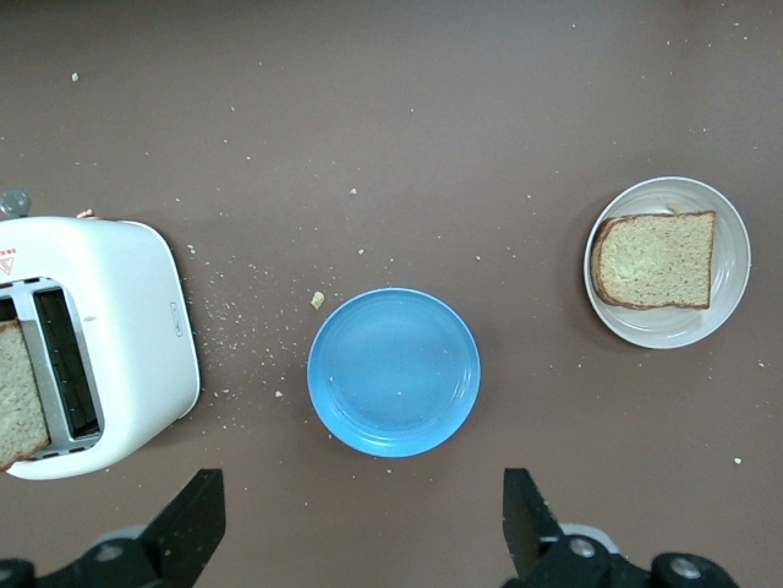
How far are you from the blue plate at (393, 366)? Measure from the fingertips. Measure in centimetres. 39.5 centimetres.
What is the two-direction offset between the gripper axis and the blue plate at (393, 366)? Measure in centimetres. Right: 0.7 centimetres, then down: 5.2 centimetres.
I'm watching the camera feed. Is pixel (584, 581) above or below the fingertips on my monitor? Below.
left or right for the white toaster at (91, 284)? Left.
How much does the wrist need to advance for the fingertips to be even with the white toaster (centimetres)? 22.6 centimetres.
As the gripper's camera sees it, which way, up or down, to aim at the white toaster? Up.
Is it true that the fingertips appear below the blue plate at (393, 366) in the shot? Yes.
